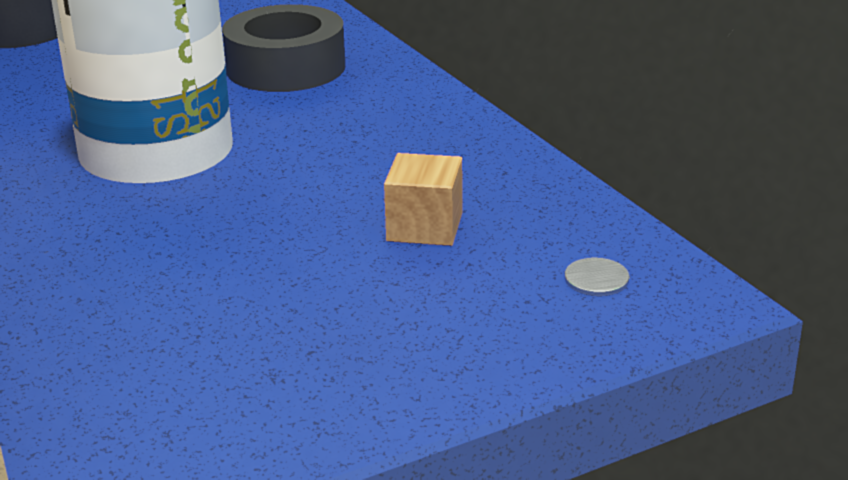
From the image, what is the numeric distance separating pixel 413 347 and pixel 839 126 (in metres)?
0.493

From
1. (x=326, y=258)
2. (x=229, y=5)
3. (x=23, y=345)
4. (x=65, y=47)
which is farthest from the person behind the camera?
(x=229, y=5)

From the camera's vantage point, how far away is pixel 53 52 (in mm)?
570

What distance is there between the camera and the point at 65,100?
52.5 centimetres

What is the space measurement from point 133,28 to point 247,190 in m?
0.067

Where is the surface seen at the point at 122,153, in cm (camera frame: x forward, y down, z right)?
(45.6, -3.0, -10.5)

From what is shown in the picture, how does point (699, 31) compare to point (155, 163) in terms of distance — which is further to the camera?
point (699, 31)

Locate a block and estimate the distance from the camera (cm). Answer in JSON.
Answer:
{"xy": [423, 199], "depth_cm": 41.2}

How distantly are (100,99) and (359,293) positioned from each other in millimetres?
123

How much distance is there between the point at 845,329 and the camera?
824 mm

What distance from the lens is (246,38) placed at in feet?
1.731

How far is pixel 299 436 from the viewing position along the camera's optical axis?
33.7cm

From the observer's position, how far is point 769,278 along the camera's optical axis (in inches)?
34.61

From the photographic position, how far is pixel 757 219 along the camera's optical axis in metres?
0.875

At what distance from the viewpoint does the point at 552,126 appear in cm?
108.3

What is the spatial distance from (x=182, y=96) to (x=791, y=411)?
0.580m

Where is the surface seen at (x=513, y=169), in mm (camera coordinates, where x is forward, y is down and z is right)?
(465, -25, 32)

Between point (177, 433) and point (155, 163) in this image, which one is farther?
point (155, 163)
